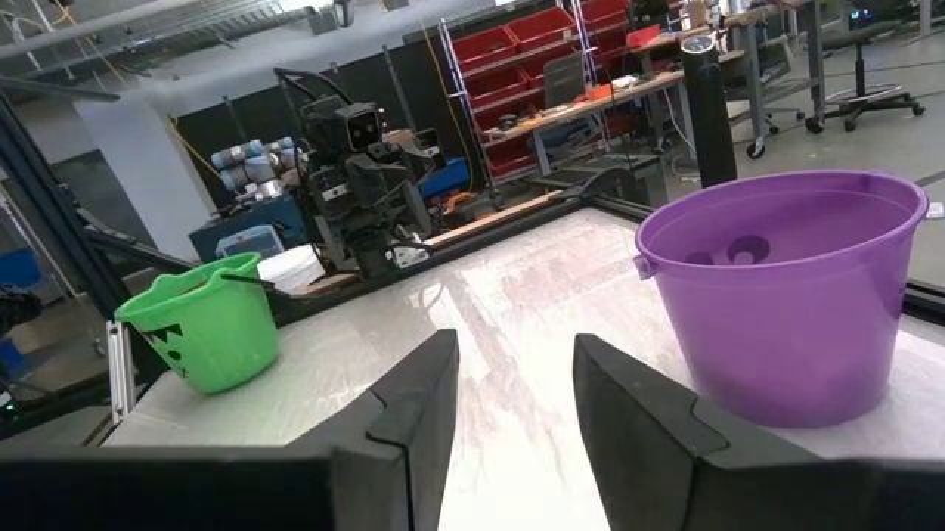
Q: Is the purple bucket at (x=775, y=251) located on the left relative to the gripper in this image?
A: no
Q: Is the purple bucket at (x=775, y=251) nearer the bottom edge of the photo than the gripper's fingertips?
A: no
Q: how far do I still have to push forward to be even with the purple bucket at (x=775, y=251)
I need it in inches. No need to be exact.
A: 9
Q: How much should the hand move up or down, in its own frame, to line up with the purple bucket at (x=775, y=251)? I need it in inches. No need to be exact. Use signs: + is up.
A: -2
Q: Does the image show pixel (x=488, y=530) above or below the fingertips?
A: below
